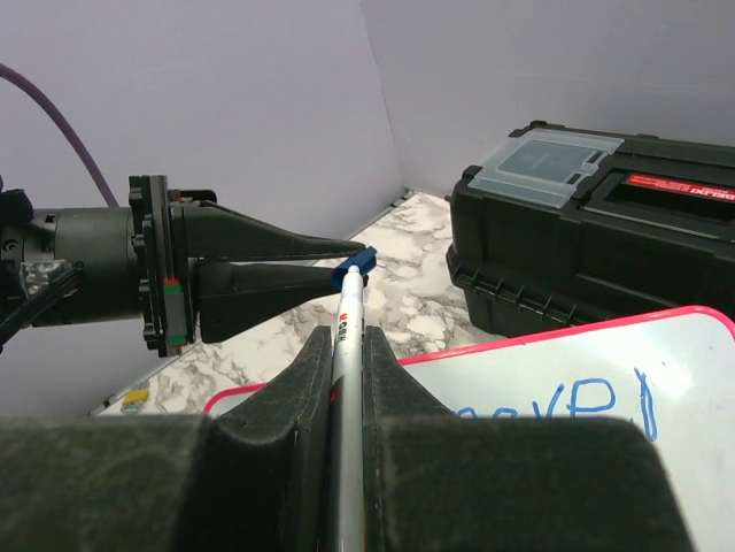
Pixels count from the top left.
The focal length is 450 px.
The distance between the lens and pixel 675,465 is 29.8 centimetres.
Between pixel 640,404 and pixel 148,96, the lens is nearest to pixel 640,404.
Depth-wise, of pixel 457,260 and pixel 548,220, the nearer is pixel 548,220.
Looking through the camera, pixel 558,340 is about 34.1 centimetres away.
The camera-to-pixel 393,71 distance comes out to 77.4 centimetres.
